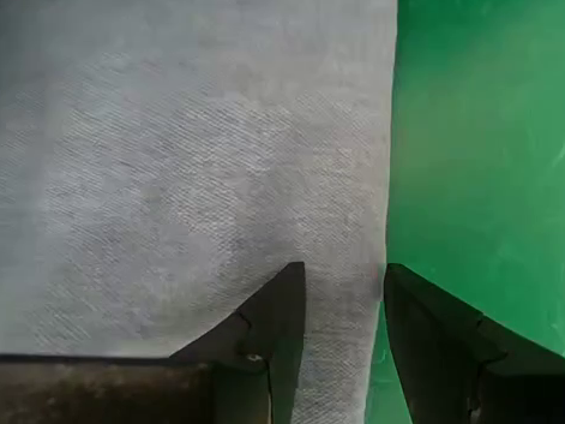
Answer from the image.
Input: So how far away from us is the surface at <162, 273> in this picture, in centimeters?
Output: Estimated at 11.5 cm.
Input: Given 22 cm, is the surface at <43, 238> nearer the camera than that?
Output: yes
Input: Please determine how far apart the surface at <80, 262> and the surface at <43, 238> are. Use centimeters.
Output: That's roughly 1.4 cm.
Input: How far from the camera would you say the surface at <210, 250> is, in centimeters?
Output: That's 11.5 cm.
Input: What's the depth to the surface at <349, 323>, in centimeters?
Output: About 11.2 cm.
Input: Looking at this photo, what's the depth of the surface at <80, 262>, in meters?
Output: It's roughly 0.115 m from the lens.
